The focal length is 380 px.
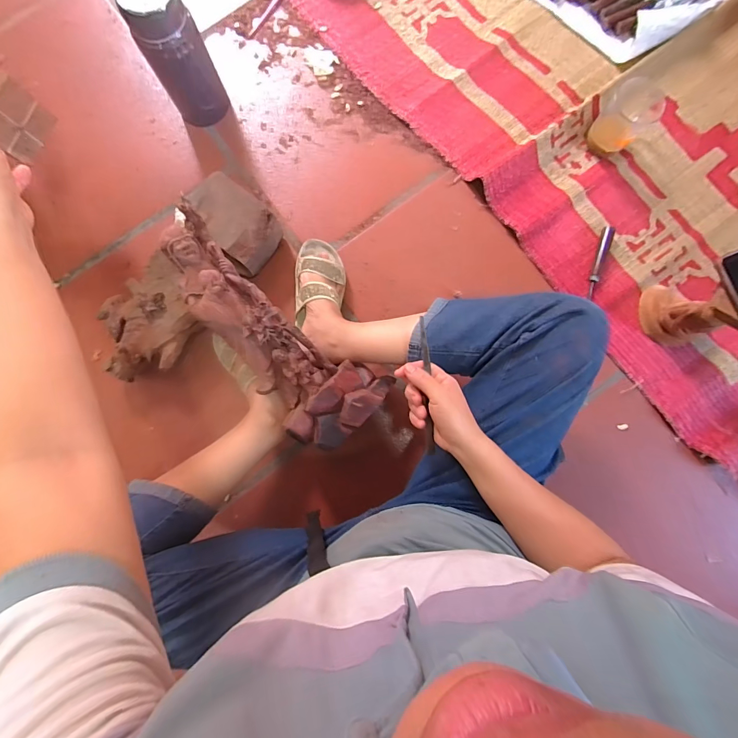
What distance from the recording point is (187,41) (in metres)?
0.59

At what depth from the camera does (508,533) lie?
1.450 ft

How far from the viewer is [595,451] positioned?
2.317 ft

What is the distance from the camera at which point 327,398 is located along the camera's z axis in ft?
1.79

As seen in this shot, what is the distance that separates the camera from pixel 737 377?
2.255 ft

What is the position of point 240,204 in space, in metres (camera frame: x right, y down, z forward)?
(-0.213, -0.272, 0.629)

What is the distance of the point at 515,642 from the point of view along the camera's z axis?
177mm

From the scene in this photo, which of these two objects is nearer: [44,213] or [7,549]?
[7,549]

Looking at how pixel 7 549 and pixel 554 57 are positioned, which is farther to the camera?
pixel 554 57

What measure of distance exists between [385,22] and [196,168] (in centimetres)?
47.9

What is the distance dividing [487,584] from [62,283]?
0.84 metres

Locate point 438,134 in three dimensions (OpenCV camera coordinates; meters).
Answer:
(0.135, -0.455, 0.738)

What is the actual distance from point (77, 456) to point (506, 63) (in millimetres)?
961

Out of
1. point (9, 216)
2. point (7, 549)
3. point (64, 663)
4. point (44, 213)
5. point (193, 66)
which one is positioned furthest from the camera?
point (44, 213)

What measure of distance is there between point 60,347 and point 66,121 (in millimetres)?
730

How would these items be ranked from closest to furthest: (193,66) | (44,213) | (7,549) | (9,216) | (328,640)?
(7,549)
(328,640)
(9,216)
(193,66)
(44,213)

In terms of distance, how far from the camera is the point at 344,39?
75.5cm

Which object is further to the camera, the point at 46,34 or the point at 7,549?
the point at 46,34

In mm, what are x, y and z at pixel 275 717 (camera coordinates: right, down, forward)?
(-49, 182, 199)

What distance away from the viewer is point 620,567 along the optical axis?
0.943ft

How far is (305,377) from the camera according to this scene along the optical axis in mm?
540

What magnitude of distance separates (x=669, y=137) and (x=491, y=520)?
2.661ft

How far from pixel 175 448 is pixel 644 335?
89.1cm
